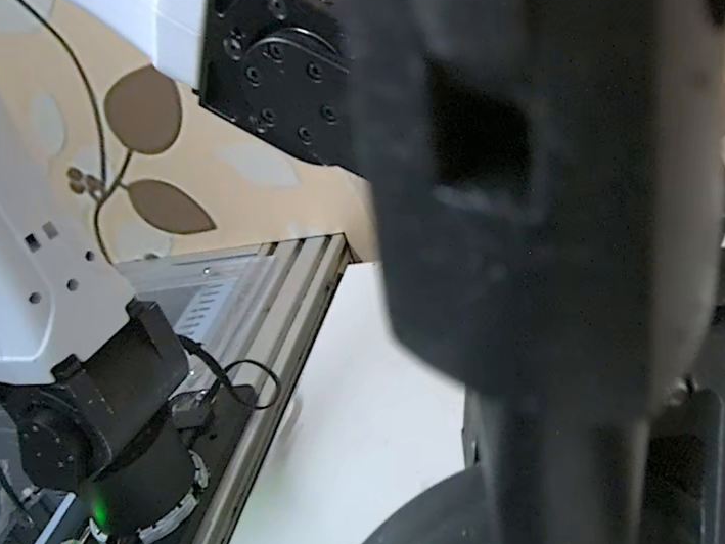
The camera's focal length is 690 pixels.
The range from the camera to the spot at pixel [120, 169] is 84 centimeters.
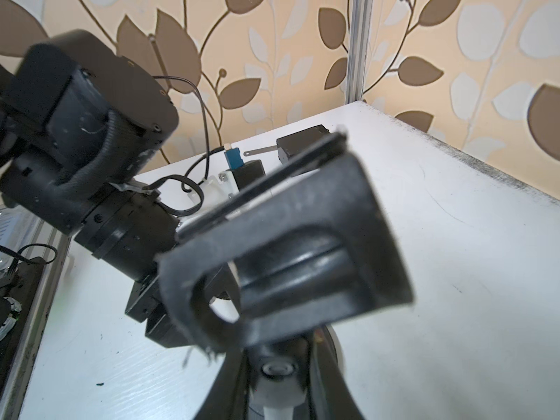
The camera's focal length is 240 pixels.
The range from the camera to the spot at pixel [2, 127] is 13 centimeters.
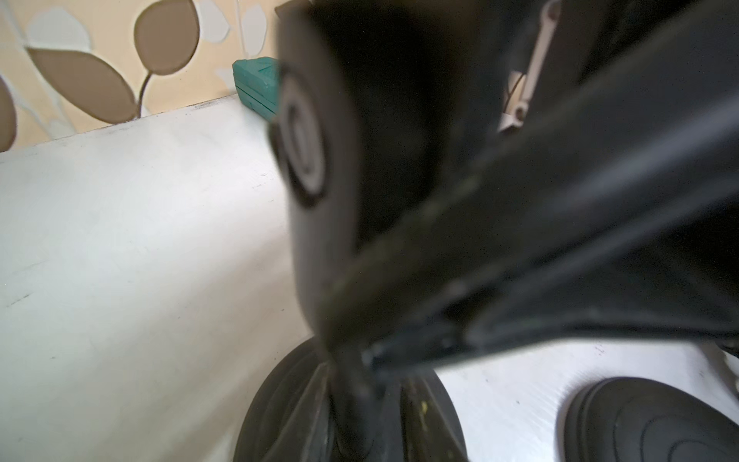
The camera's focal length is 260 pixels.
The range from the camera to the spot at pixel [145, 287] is 19 centimeters.
